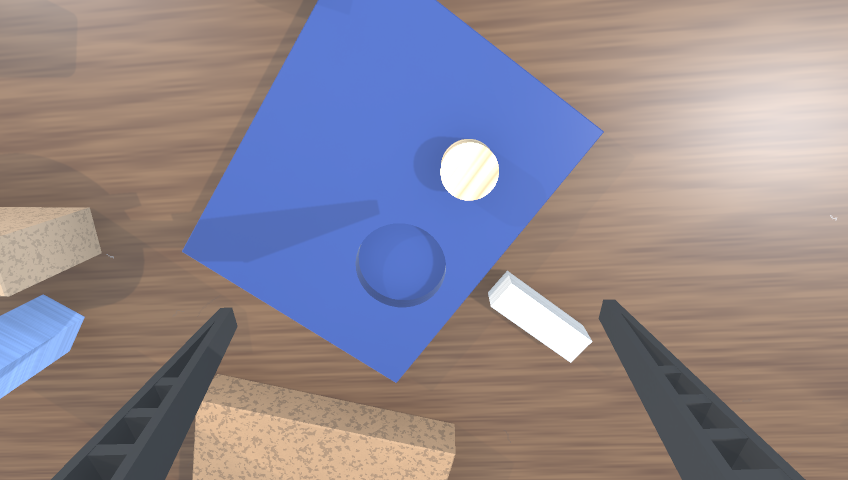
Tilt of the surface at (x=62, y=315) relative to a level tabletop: 90°
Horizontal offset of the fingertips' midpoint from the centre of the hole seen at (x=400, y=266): 31 mm
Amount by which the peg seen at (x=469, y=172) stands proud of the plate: 16 mm
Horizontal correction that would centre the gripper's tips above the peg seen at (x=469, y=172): 30 mm
